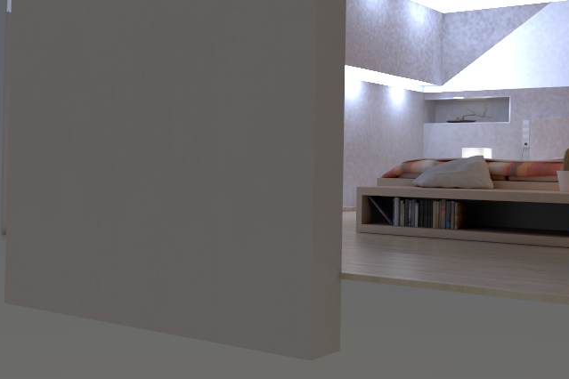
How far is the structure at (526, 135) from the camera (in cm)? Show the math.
Endpoints: (526, 119), (525, 148)
Real span ≈ 30.2 cm
Span in pixels = √((526 − 525)² + (148 − 119)²) = 29 px
Focal length ≈ 790 px
Depth = focal length × real span / span in pixels = 790 × 30.2 / 29 = 822.7 cm
